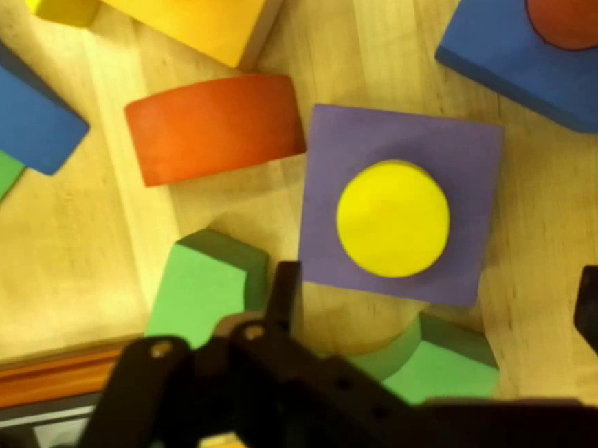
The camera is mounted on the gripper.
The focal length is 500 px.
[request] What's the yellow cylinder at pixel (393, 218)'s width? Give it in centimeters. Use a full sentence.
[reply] The physical width of the yellow cylinder at pixel (393, 218) comes out to 3.8 cm.
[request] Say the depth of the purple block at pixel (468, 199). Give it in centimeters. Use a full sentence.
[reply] The purple block at pixel (468, 199) appears at a camera distance of 20.2 cm.
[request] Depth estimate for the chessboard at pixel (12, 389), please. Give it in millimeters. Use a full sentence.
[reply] Along the camera's viewing axis, the chessboard at pixel (12, 389) is 272 mm out.
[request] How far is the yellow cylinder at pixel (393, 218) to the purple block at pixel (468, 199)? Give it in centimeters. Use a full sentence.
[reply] The distance separating the yellow cylinder at pixel (393, 218) and the purple block at pixel (468, 199) is roughly 4.8 cm.
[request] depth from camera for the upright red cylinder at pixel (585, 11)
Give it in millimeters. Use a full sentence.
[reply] Seen from the camera, the upright red cylinder at pixel (585, 11) lies at a depth of 144 mm.
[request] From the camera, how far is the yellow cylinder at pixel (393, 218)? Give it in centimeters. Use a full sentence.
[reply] The camera is separated from the yellow cylinder at pixel (393, 218) by 16.8 cm.
